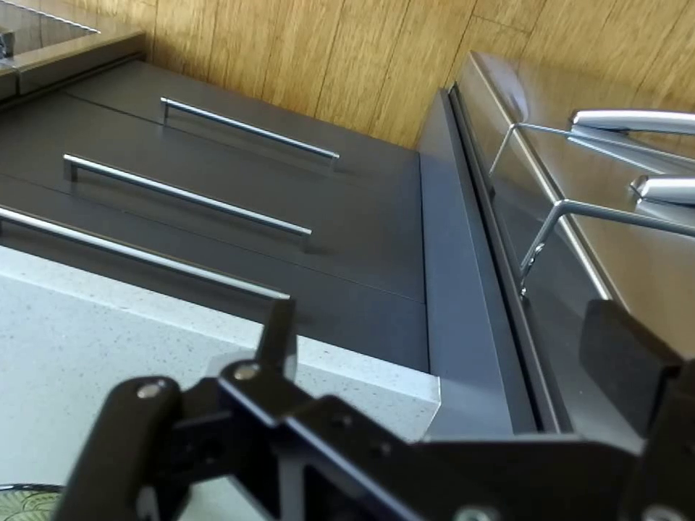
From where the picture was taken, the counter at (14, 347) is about 53.7 cm away.
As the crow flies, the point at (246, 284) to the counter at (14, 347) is 24.3 cm.
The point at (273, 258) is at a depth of 67.5 cm.
